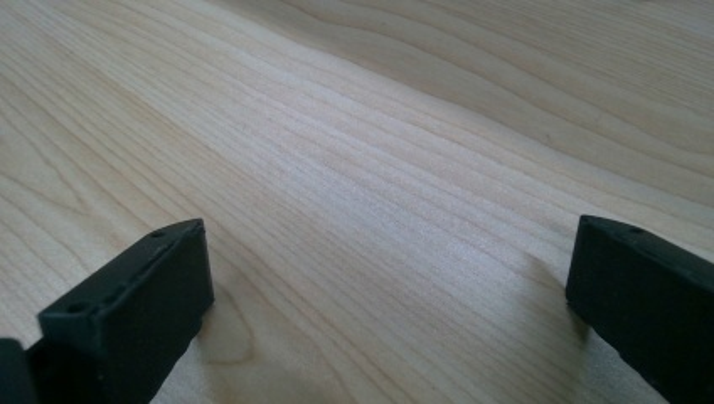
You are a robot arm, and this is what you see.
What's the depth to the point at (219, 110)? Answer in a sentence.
Looking through the camera, the point at (219, 110) is about 0.124m away.

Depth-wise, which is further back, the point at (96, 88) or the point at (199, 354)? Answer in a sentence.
Between the point at (96, 88) and the point at (199, 354), the object deeper in the scene is the point at (96, 88).

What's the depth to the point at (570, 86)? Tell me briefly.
The point at (570, 86) appears at a camera distance of 0.129m.

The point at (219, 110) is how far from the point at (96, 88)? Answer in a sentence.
The distance separating the point at (96, 88) and the point at (219, 110) is roughly 0.047m.

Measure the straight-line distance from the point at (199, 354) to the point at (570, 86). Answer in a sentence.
The actual distance between the point at (199, 354) and the point at (570, 86) is close to 0.144m.

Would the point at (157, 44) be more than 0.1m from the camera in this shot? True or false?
true

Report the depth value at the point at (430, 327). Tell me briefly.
From the lens, the point at (430, 327) is about 0.092m away.

